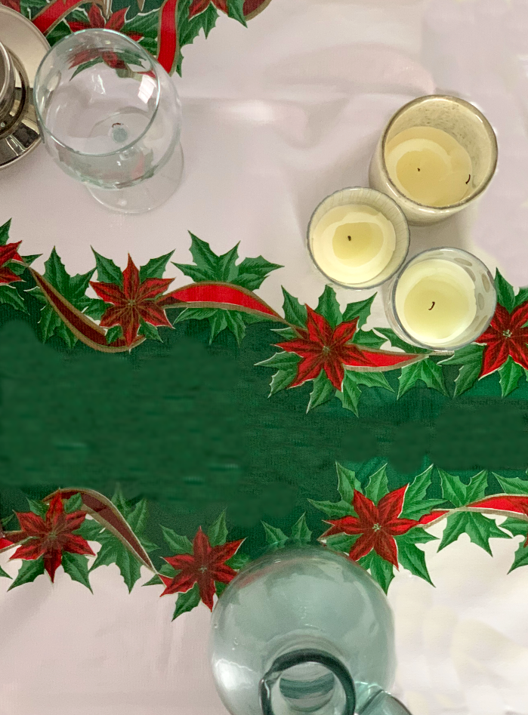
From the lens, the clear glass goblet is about 498mm away.
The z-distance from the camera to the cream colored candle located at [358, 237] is 498mm.
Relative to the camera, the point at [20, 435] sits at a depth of 510mm.
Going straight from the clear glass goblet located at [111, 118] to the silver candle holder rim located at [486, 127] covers 228mm.
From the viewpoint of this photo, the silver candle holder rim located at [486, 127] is 475mm away.
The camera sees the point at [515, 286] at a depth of 526mm.
